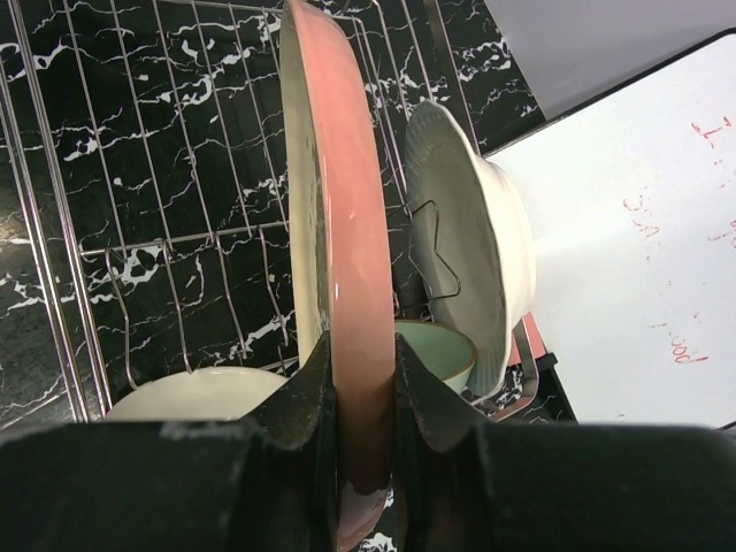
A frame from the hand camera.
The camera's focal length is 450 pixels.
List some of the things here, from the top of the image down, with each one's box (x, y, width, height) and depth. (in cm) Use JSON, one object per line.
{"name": "metal dish rack", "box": [0, 0, 411, 421], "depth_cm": 30.8}
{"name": "whiteboard", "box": [488, 34, 248, 393], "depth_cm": 45.6}
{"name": "green cup", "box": [396, 320, 81, 73], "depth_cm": 32.7}
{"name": "white bowl", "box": [106, 367, 182, 54], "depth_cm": 29.5}

